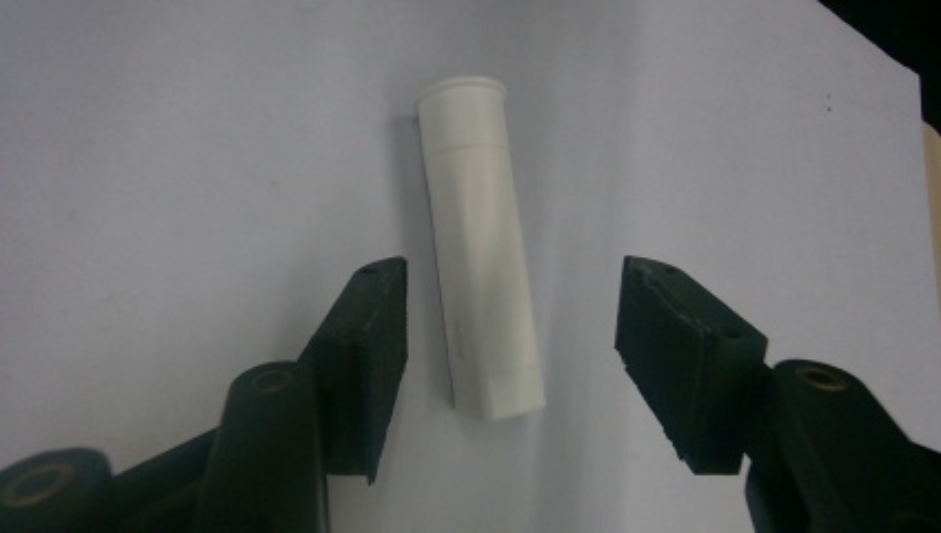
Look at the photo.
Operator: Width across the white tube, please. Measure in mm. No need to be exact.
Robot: 24 mm
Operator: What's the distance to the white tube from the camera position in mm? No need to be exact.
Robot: 123 mm
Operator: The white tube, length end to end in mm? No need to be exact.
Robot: 87 mm
